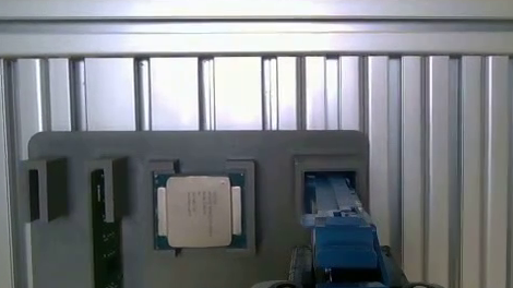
- A helper must lay a rope straight from the camera to one object. Which requires the shortest rope, the small square silver chip located at (199, 211) or the blue carrier?
- The blue carrier
- If the small square silver chip located at (199, 211) and the blue carrier traded places, would the blue carrier then be on the left or right of the small square silver chip located at (199, 211) in the photo?
- Left
- If my eyes are on the blue carrier and I'm where the camera is, should I glance right or left to spot the small square silver chip located at (199, 211)?
- Left
- When rendering a z-buffer whose values increase with distance from the camera, which has the smaller value, the small square silver chip located at (199, 211) or the blue carrier?
- The blue carrier
